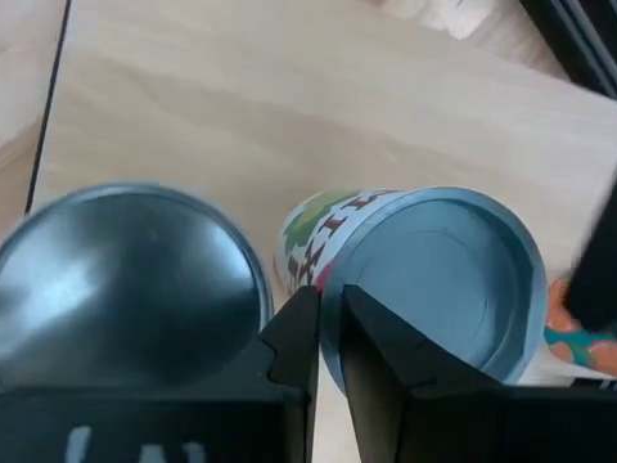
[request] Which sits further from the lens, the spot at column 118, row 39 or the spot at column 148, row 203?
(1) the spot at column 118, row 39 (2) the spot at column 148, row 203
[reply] 1
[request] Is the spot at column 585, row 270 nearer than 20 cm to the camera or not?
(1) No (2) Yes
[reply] 2
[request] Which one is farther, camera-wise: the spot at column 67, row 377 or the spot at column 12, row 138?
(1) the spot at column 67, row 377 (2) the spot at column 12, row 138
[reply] 2
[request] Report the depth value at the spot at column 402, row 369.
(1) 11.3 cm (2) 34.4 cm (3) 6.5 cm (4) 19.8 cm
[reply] 3
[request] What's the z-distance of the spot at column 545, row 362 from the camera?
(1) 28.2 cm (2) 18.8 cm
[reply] 1
